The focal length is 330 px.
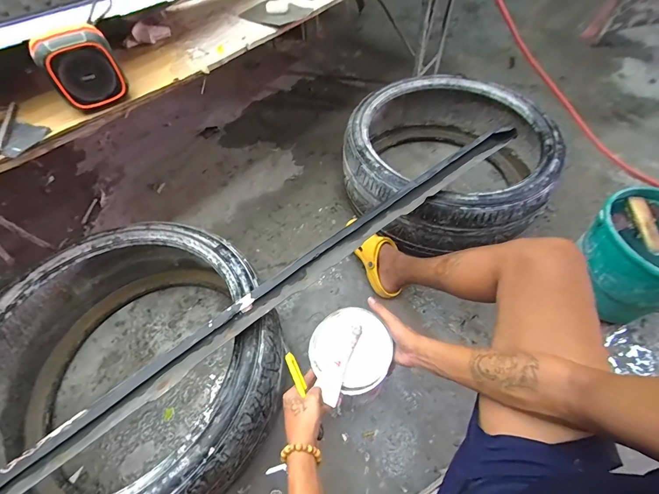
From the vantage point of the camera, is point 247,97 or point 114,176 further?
point 247,97

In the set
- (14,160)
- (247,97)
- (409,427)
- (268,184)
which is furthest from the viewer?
(247,97)

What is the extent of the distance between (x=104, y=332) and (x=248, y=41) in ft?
2.722

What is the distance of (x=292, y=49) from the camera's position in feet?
5.599

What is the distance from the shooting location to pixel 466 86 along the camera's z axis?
3.645 ft

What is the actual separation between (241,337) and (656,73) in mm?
2390

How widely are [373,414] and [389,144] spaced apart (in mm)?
944

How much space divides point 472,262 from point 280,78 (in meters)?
1.488

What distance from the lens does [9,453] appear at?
2.304ft

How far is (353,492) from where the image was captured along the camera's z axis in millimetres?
687

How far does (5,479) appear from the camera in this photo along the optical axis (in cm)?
49.3

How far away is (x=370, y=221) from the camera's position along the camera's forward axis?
0.759 meters

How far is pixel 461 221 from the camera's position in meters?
0.831

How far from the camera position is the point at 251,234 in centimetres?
107.0

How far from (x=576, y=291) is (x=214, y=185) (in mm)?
1085

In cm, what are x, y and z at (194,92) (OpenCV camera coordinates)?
(-62.8, -71.7, 152.6)

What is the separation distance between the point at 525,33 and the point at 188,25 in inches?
84.17

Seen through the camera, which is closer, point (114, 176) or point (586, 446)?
point (586, 446)

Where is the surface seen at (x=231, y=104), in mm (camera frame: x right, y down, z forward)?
(-450, -652, 1503)

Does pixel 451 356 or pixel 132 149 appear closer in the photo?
pixel 451 356

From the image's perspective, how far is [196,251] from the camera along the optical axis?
2.471ft

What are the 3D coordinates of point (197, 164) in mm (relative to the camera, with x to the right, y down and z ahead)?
(-517, -323, 1291)

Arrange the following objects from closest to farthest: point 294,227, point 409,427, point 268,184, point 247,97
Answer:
point 409,427, point 294,227, point 268,184, point 247,97
